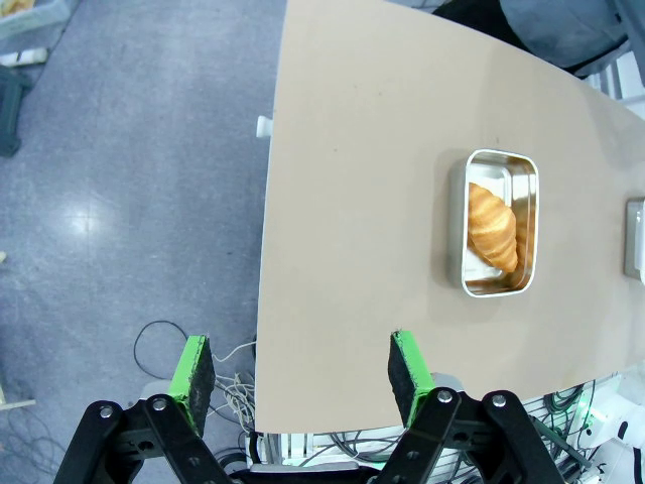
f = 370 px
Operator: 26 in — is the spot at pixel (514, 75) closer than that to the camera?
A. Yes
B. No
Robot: A
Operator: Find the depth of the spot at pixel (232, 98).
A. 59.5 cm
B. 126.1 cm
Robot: B
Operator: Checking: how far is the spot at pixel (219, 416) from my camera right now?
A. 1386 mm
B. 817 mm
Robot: A
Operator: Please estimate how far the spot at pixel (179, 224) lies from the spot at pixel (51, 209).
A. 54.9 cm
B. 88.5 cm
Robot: A
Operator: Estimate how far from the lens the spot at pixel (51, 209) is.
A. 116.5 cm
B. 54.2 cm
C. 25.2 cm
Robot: A
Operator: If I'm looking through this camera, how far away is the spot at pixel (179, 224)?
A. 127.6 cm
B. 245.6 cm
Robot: A
